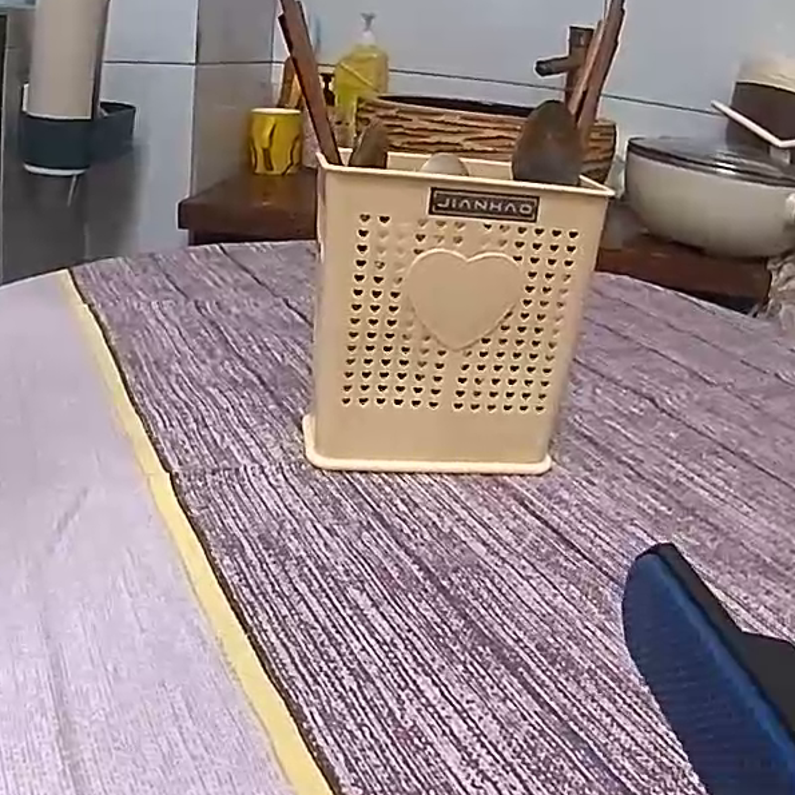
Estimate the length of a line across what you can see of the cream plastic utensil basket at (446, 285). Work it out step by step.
Real span ≈ 13.3 cm
Edges: (316, 309), (580, 323)
Span in the image = √((580 − 316)² + (323 − 309)²) = 264 px
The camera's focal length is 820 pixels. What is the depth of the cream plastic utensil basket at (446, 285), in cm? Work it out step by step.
Distance = focal length × real span / span in the image = 820 × 13.3 / 264 = 41.3 cm
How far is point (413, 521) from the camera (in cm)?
37.1
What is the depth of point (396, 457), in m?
0.42
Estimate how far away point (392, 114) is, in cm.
105.3
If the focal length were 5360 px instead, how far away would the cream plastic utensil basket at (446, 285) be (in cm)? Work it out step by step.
Distance = focal length × real span / span in the image = 5360 × 13.3 / 264 = 270.0 cm
